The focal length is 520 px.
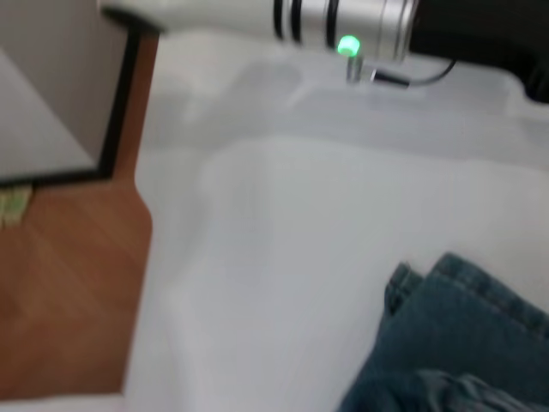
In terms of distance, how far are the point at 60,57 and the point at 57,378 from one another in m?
0.695

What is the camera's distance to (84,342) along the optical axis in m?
1.086

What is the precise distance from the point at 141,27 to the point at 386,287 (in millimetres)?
229

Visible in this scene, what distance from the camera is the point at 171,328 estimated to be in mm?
349

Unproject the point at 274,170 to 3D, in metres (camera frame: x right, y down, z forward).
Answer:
(-0.004, -0.029, 0.405)

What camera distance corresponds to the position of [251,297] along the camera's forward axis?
350mm

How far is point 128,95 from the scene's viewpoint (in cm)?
147.1

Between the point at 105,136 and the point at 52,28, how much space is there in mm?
298

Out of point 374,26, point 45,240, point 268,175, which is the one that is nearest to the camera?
point 374,26

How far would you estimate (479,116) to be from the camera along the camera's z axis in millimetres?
398

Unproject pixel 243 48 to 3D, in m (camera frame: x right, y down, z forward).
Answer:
(-0.035, -0.149, 0.488)

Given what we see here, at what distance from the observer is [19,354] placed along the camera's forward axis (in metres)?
1.100

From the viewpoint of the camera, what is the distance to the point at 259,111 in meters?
0.442

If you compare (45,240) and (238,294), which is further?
(45,240)

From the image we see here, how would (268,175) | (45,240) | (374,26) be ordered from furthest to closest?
(45,240) > (268,175) > (374,26)

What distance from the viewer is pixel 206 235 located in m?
0.384

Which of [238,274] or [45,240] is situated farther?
[45,240]

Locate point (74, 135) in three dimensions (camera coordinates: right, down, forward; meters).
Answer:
(-0.483, -0.169, 1.225)

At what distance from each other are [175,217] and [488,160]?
234 mm

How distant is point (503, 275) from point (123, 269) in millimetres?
975

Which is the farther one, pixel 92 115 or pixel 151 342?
pixel 92 115

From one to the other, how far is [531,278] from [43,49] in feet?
3.591

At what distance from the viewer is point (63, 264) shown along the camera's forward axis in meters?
1.201
